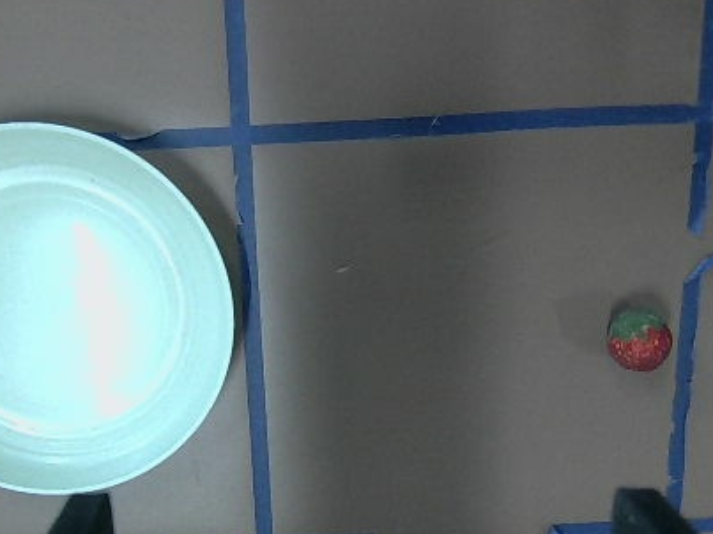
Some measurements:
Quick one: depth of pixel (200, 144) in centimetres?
42.7 centimetres
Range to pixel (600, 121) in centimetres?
43.9 centimetres
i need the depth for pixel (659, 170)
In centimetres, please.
44.7 centimetres
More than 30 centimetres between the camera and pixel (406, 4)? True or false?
true
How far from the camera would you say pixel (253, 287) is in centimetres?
44.4 centimetres
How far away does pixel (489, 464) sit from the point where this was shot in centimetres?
47.4 centimetres
